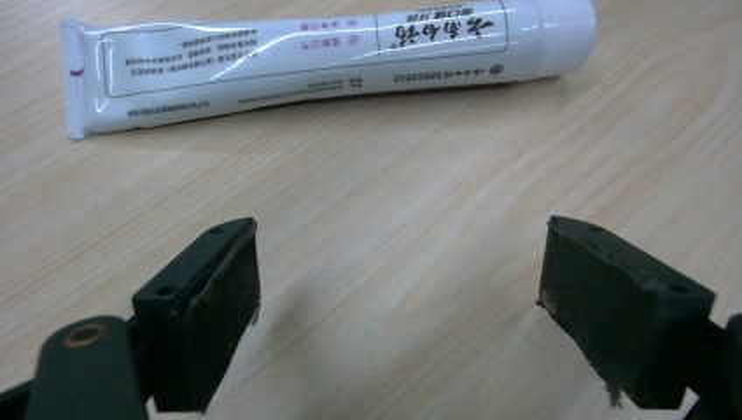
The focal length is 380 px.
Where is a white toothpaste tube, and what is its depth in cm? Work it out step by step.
Pixel: (153, 74)
Edge pixels: (65, 80), (588, 53)
Size in pixels = √((588 − 65)² + (80 − 53)²) = 524 px
True size ≈ 20.0 cm
Distance = focal length × true size / size in pixels = 380 × 20.0 / 524 = 14.5 cm
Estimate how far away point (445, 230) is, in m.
0.12
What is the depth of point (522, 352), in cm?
10.7
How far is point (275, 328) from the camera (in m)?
0.11
